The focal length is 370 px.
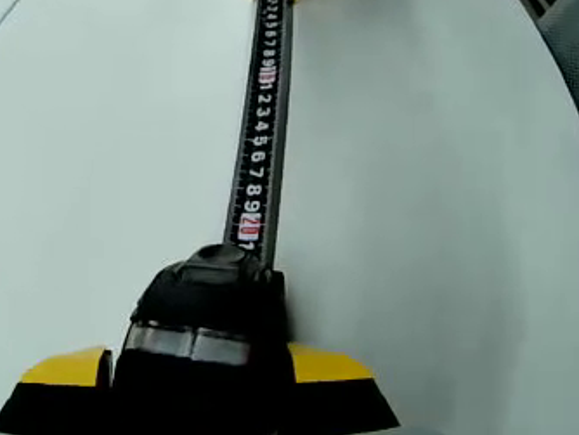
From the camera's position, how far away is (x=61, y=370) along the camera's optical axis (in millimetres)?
80

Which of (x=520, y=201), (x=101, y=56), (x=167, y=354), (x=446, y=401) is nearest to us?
(x=167, y=354)

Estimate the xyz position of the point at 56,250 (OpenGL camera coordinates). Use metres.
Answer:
(-0.131, -0.023, -0.180)

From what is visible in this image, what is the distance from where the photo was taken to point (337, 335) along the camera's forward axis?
0.168 m

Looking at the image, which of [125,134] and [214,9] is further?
[214,9]

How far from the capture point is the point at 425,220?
18.9 cm

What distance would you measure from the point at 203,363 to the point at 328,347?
9.3 cm

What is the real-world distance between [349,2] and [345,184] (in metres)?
0.167

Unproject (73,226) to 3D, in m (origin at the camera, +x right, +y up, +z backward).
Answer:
(-0.123, -0.008, -0.186)

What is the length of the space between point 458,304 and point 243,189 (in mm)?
130

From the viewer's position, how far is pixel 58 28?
26.1cm

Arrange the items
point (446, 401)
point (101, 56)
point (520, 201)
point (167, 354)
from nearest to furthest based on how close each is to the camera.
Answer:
1. point (167, 354)
2. point (446, 401)
3. point (520, 201)
4. point (101, 56)

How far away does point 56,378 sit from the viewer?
76 millimetres

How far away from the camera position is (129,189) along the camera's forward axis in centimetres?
19.5

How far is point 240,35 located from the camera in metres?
0.244

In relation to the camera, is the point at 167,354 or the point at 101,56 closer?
the point at 167,354

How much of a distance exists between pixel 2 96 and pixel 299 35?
253 mm

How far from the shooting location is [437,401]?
154mm

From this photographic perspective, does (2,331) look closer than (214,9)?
Yes

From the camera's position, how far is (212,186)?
19.6cm

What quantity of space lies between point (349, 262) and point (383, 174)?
5.4 centimetres

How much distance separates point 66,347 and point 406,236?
0.609 ft

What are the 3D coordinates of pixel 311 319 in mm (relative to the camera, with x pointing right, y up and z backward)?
(11, -48, -170)
